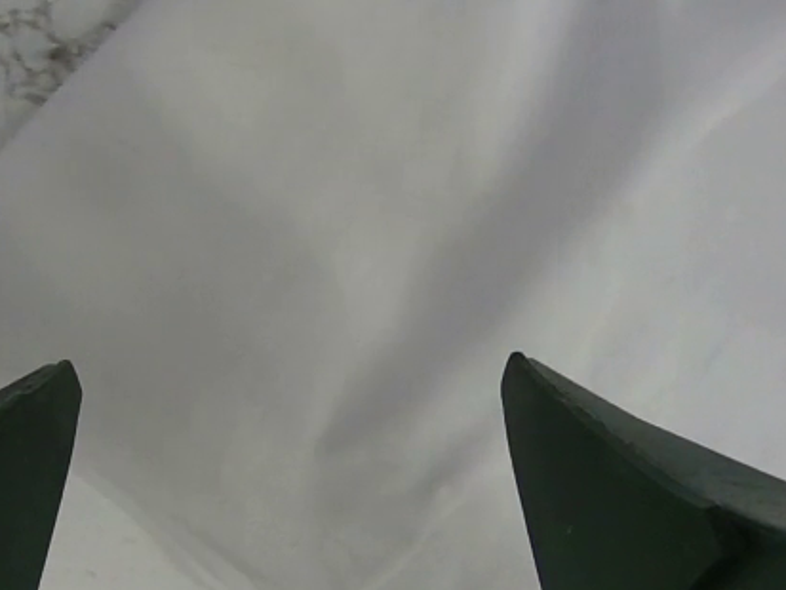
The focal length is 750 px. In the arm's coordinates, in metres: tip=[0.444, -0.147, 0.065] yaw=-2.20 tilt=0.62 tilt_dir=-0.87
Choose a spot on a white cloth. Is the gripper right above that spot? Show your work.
White cloth: pixel (484, 92)
Where the gripper would land: (254, 301)
Offset right in the image ≈ 0.061 m
Offset up in the image ≈ 0.054 m
Image right, in the arm's axes = (cos(yaw), sin(yaw)) = (cos(-2.20), sin(-2.20)) = (-0.589, -0.808)
Image up, in the arm's axes = (-sin(yaw), cos(yaw)) = (0.808, -0.589)
Move = offset right * image right + offset up * image up = 0.061 * (-0.589, -0.808) + 0.054 * (0.808, -0.589) = (0.008, -0.081) m
Goal = tip + move = (0.444, -0.147) + (0.008, -0.081) = (0.452, -0.228) m
Length of the move = sqrt(0.008^2 + (-0.081)^2) = 0.081 m
Lined up (within 0.02 m)? 0.081 >= 0.02, so no
